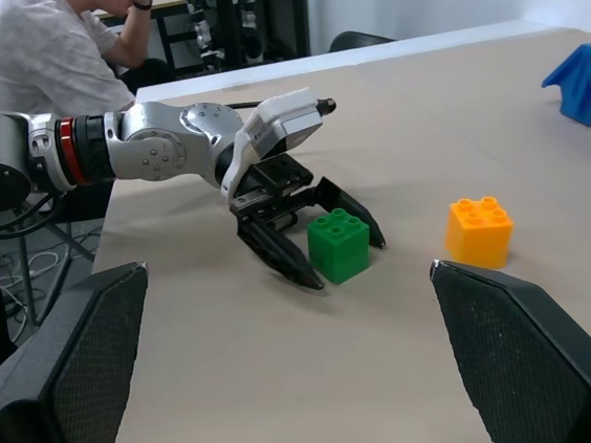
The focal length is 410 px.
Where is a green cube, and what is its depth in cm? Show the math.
Position in the image: (337, 238)
Edges: (338, 208), (338, 283)
Span in pixels = 283 - 208 = 75 px
Physical span ≈ 5.3 cm
Depth = focal length * physical span / span in pixels = 410 * 5.3 / 75 = 29.0 cm
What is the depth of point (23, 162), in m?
0.33
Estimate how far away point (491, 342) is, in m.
0.08
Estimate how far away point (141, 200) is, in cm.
43.0
